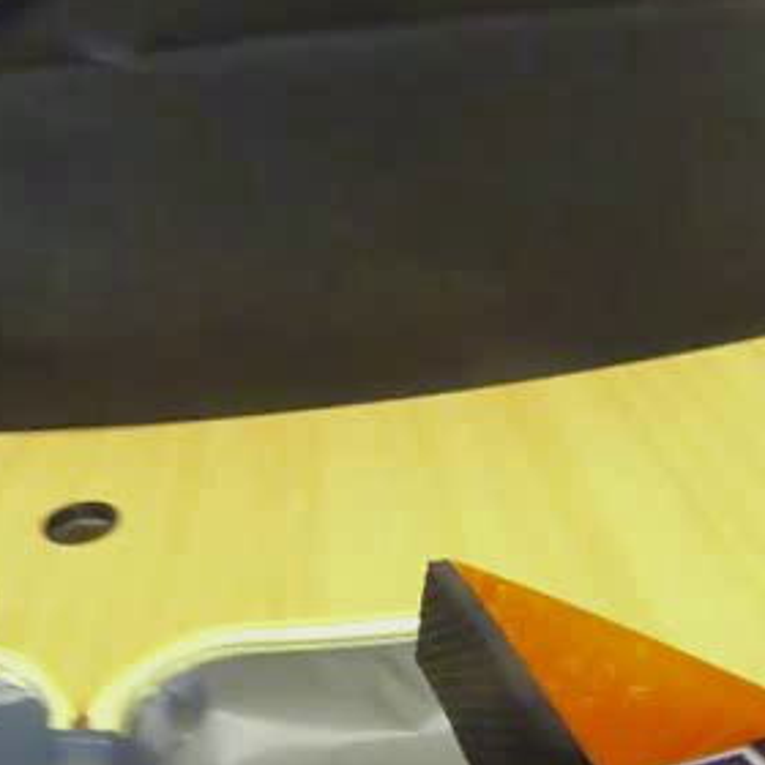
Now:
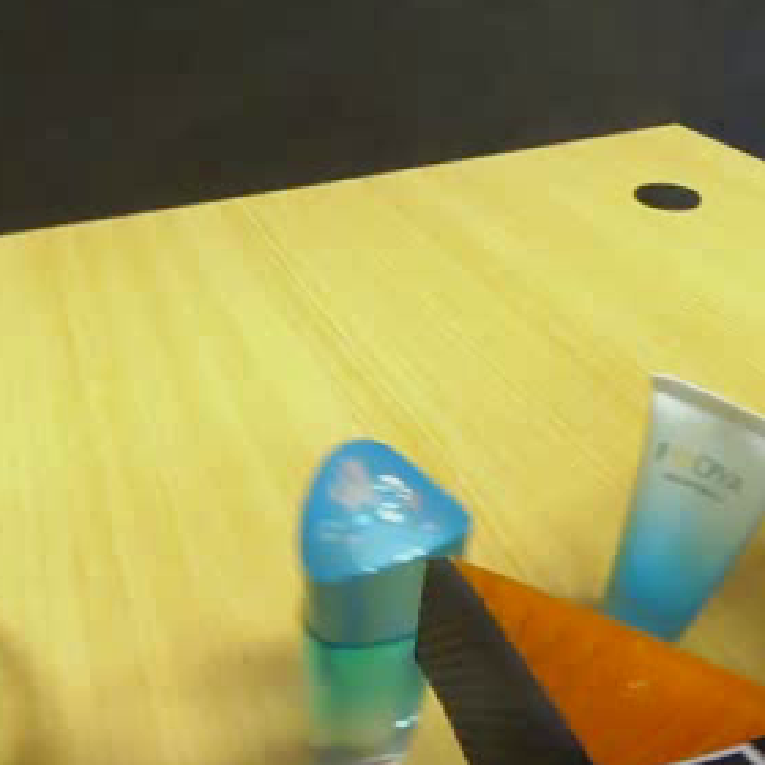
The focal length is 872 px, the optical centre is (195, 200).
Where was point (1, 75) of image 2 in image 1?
[618, 230]
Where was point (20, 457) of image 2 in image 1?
[699, 606]
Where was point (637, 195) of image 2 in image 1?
out of view
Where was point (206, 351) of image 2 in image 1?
out of view
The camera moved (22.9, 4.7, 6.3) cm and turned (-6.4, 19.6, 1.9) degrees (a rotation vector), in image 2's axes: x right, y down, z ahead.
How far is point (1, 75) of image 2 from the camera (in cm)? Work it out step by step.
Match in image 1: (618, 230)
Lens distortion: too large to triangulate
Estimated depth ≈ 59.4 cm
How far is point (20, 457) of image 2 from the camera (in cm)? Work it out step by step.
Match in image 1: (699, 606)
Lens distortion: too large to triangulate
Estimated depth ≈ 42.1 cm
